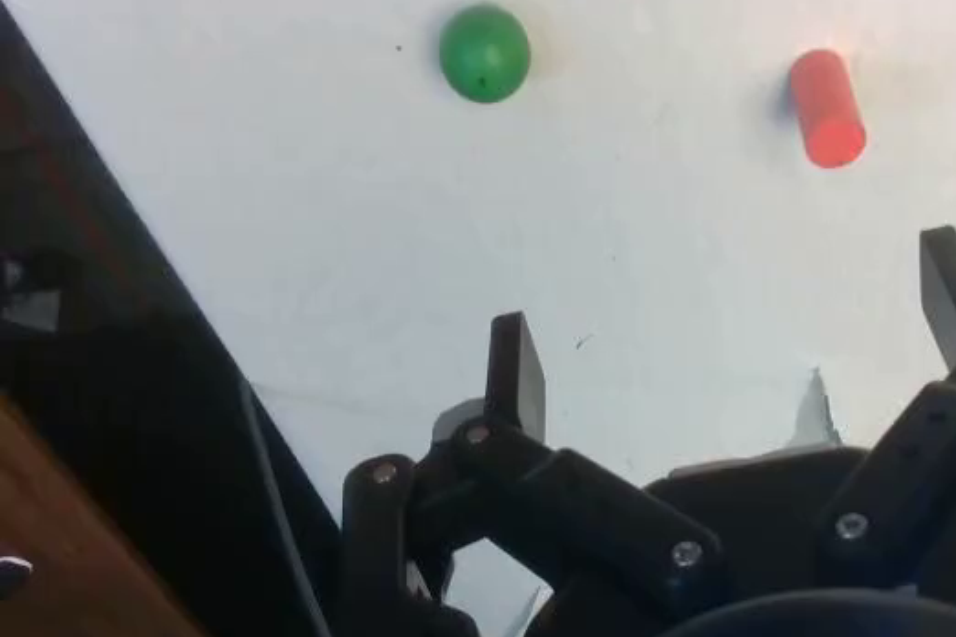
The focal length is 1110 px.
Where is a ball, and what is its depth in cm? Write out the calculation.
Position in the image: (482, 52)
Edges: (438, 53), (530, 53)
Size in pixels = 530 - 438 = 92 px
True size ≈ 4.3 cm
Distance from the camera = focal length · true size / size in pixels = 1110 · 4.3 / 92 = 51.9 cm
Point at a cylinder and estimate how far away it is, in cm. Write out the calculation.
Position in the image: (826, 108)
Edges: (797, 117), (855, 100)
Size in pixels = √((855 - 797)² + (117 - 100)²) = 60 px
True size ≈ 2.8 cm
Distance from the camera = focal length · true size / size in pixels = 1110 · 2.8 / 60 = 51.8 cm
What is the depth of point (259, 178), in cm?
62.0
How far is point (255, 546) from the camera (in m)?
1.684
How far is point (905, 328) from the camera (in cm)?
70.5
